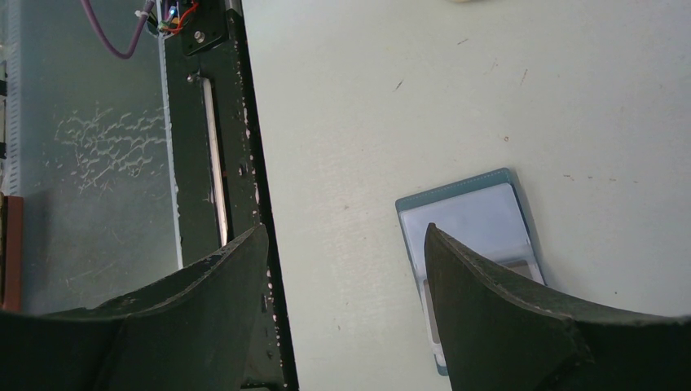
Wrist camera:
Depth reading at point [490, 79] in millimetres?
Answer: 320 millimeters
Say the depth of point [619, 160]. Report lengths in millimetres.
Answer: 274 millimeters
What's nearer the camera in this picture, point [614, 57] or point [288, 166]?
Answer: Point [614, 57]
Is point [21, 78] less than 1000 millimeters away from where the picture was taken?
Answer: Yes
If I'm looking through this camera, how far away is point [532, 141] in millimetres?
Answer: 300 millimeters
